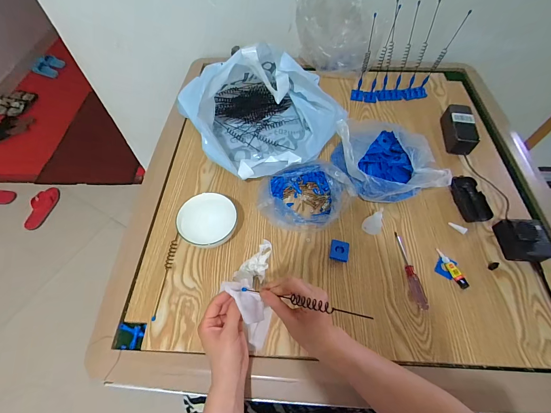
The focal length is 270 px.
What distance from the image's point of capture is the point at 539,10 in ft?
3.345

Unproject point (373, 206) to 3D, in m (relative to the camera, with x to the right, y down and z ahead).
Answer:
(0.216, 0.000, 0.601)

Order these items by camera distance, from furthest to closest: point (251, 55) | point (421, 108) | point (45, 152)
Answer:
1. point (45, 152)
2. point (421, 108)
3. point (251, 55)

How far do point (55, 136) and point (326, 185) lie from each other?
7.942ft

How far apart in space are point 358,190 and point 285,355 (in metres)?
0.350

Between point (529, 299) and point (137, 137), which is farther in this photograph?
point (137, 137)

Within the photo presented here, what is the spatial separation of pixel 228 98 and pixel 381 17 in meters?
0.458

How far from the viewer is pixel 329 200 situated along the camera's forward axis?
23.69 inches

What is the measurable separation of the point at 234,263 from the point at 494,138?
73.0cm

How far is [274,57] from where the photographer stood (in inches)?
23.17

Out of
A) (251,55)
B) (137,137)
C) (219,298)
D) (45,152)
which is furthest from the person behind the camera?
(45,152)

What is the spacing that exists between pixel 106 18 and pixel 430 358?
1.419 m

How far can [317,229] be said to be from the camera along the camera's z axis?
0.566m

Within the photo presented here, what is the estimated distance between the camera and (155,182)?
650mm

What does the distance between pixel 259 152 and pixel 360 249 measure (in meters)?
0.331

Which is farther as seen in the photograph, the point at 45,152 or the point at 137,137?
the point at 45,152

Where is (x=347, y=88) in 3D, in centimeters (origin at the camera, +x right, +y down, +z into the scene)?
(21.6, -35.2, 81.7)

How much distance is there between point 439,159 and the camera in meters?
0.699

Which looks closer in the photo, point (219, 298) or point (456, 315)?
point (219, 298)

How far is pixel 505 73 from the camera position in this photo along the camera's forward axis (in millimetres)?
1128

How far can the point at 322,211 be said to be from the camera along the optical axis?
59.4 centimetres

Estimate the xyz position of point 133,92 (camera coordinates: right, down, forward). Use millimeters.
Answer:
(-622, -498, 1196)

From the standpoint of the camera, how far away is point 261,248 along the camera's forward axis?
546 mm
